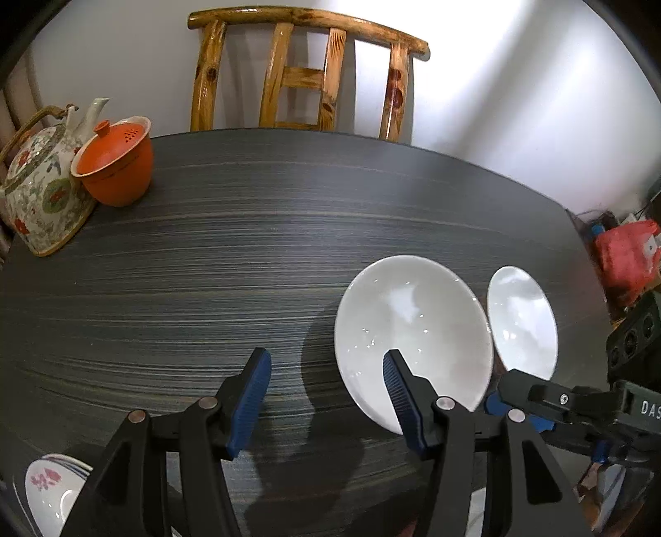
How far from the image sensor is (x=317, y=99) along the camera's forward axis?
0.388 meters

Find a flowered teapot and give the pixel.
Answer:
[41, 194]

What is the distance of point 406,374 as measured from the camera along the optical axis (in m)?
0.094

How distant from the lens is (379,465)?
5.76 inches

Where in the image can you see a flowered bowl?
(54, 492)

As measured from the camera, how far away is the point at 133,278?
0.166 meters

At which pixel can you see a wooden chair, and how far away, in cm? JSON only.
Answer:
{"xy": [306, 70], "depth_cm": 30.6}

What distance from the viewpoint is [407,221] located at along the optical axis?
25.0cm

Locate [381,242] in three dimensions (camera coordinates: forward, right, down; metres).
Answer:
(0.230, 0.052, -0.040)

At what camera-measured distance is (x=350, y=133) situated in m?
0.491

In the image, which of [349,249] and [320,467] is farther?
[349,249]

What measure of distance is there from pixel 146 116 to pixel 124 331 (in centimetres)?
50.5

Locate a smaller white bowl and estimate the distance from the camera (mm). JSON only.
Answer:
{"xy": [521, 320], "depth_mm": 197}

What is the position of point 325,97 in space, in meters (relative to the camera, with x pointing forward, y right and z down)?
(0.339, 0.000, -0.315)

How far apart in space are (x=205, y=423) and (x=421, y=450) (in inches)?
2.62

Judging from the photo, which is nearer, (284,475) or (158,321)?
(284,475)

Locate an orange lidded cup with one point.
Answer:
[116, 165]

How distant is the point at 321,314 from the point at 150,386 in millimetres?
140

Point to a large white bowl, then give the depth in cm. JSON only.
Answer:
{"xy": [413, 335], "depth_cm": 17.2}

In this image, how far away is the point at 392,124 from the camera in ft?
1.159

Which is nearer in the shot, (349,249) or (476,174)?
(349,249)

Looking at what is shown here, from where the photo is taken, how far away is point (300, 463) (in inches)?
5.45
